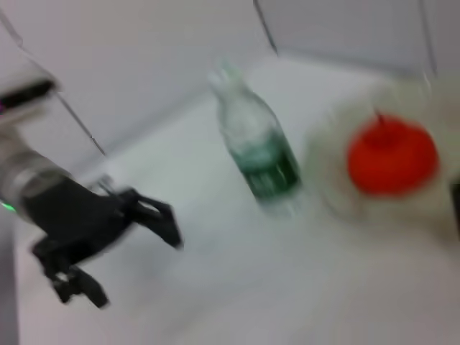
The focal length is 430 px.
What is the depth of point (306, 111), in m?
0.640
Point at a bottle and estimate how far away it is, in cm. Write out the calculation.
Location: (262, 154)
Edge pixels: (226, 146), (277, 118)
Size in the image = √((277 − 226)² + (146 − 118)²) = 58 px
True size ≈ 6.0 cm
Depth = focal length × true size / size in the image = 430 × 6.0 / 58 = 44.5 cm
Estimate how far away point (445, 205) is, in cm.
39.3
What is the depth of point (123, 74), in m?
0.824
